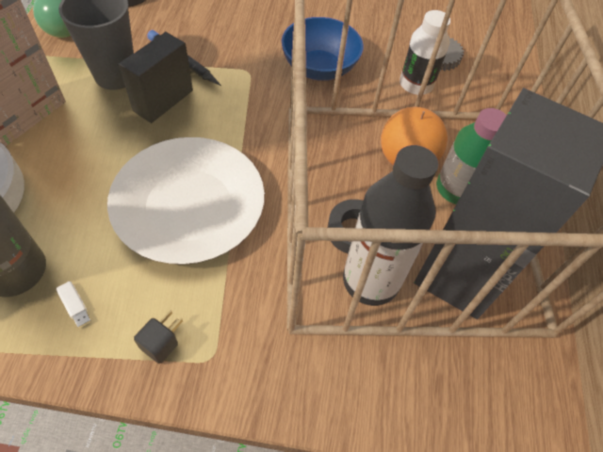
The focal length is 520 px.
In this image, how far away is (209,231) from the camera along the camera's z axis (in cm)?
53.8

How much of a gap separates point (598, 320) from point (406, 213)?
0.746 feet

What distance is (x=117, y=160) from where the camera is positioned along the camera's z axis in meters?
0.584

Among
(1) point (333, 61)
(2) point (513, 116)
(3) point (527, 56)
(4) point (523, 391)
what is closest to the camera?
(2) point (513, 116)

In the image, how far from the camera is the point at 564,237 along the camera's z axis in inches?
13.52

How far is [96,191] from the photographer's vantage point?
561mm

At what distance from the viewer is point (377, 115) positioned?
0.638 metres

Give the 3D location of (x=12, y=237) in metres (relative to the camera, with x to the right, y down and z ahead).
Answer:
(-0.247, 0.010, 0.445)

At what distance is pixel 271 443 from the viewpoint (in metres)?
0.438

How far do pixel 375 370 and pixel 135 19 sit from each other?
0.565 m

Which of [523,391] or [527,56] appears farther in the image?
[527,56]

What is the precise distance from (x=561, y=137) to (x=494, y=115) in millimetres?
156

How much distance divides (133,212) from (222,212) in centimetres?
9.1

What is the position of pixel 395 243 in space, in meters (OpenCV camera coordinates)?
(0.073, 0.014, 0.406)

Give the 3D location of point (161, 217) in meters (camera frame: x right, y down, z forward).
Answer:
(-0.146, -0.009, 0.543)

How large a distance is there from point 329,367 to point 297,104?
23.7 cm

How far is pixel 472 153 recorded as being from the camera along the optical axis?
0.515 meters

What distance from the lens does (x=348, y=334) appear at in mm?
485

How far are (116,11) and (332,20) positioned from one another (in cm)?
26.7

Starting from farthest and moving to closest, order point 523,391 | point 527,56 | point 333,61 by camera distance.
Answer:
point 333,61 > point 527,56 > point 523,391

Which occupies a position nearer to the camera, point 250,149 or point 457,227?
point 457,227

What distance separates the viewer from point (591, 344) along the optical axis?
47.4cm

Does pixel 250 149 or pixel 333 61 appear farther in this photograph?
pixel 333 61
